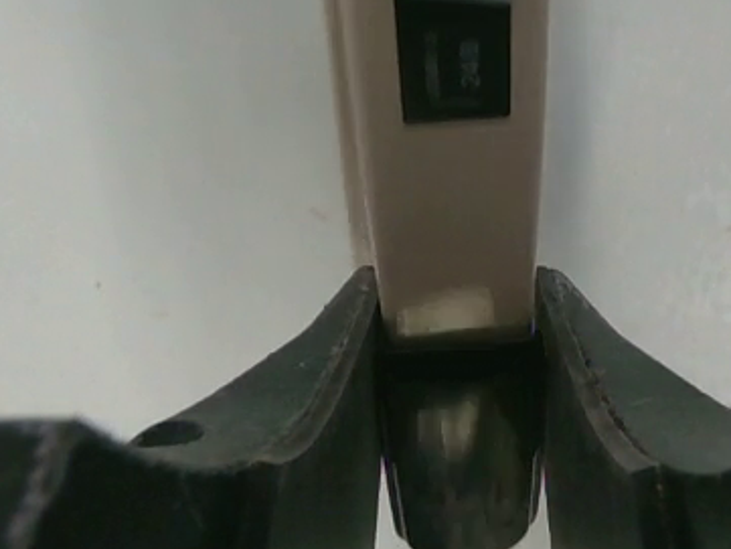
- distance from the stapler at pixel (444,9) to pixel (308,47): 10 centimeters
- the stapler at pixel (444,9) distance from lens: 8 centimeters
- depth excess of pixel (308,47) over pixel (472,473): 6 centimeters
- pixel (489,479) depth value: 12 centimeters
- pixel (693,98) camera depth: 16 centimeters
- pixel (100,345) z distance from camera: 23 centimeters
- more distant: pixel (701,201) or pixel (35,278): pixel (35,278)
